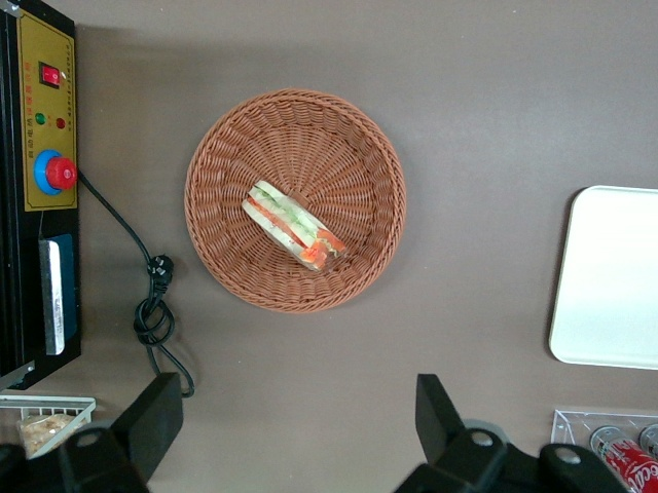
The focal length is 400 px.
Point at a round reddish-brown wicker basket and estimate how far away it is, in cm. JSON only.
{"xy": [339, 144], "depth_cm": 55.4}
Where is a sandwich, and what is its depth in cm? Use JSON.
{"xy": [295, 225], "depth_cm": 47.9}
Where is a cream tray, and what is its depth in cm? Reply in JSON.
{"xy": [612, 277], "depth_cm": 57.9}
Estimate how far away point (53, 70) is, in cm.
50.7
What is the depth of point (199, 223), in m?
0.543
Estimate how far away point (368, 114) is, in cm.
55.6
